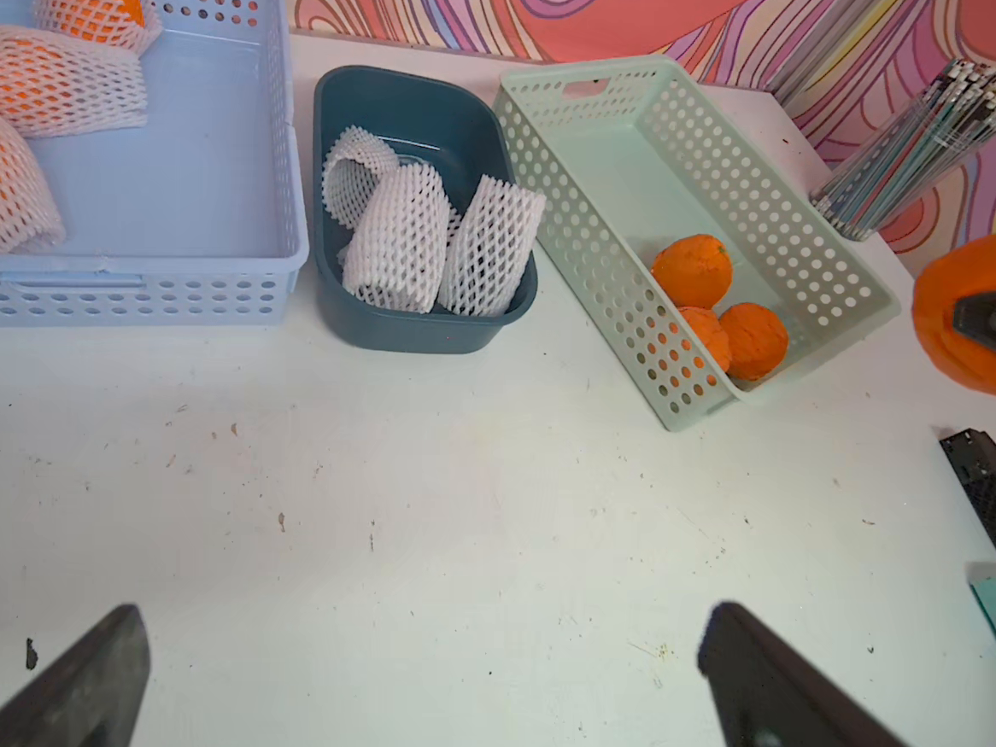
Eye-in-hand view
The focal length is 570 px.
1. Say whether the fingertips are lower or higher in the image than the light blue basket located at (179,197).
In the image, the fingertips appear lower than the light blue basket located at (179,197).
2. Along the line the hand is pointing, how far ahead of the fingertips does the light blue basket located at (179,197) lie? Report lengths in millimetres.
I'd say 375 mm.
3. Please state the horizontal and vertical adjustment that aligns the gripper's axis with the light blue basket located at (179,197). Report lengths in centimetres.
It's 19.1 cm to the left and 3.7 cm down in the gripper's frame.
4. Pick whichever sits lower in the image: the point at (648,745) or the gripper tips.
In the image, the point at (648,745) appears lower than the gripper tips.
